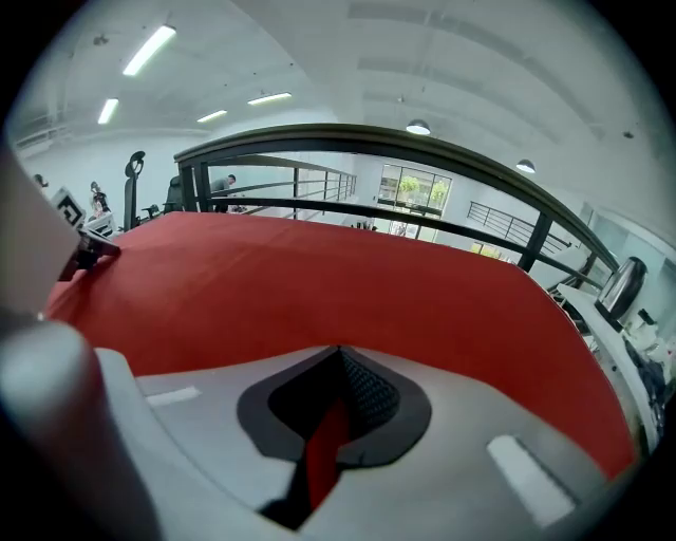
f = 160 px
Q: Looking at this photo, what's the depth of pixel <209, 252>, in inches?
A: Around 9.2 inches.
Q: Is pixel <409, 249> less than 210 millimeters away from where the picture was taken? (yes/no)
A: No.
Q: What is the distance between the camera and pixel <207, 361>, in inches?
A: Around 3.8 inches.
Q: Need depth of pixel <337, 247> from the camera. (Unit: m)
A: Around 0.290 meters.
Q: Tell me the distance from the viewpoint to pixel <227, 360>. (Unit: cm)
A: Around 10.2 centimeters.
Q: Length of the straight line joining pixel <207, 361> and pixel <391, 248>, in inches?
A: Around 12.6 inches.
